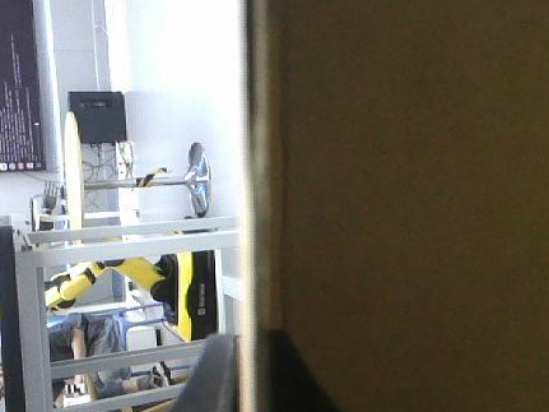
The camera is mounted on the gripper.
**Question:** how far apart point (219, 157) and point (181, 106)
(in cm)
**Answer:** 55 cm

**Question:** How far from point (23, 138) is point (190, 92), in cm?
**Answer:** 153 cm

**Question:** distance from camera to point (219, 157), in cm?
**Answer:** 266 cm

